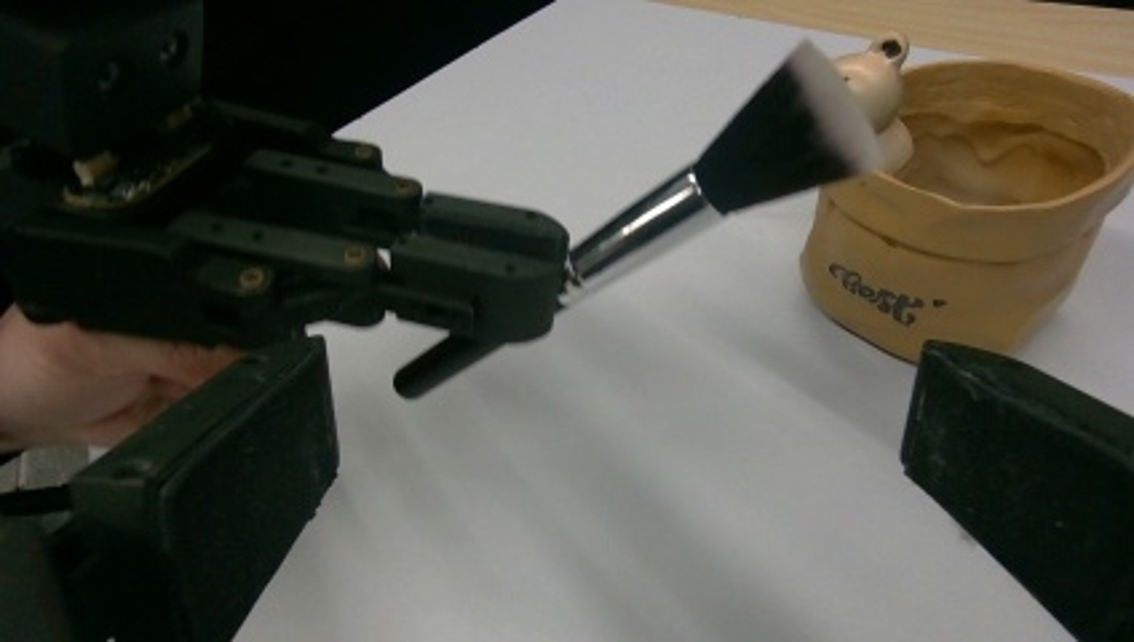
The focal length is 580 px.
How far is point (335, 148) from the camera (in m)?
0.17
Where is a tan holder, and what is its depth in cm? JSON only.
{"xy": [948, 247], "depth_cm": 15.9}
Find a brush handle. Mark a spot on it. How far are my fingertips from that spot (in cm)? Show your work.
Where the fingertips would meet: at (611, 365), depth ~ 11.2 cm
Brush handle: at (672, 212), depth ~ 13.0 cm
Forward = object depth - fingertip depth = 13.0 - 11.2 = 1.8 cm
Right of the fingertips ~ 1.5 cm
Down from the fingertips ~ -3.3 cm
Distance = sqrt(forward**2 + right**2 + down**2) = sqrt(1.8**2 + 1.5**2 + (-3.3)**2) = 4.0 cm
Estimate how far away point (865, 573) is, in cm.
16.7
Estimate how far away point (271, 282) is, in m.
0.13
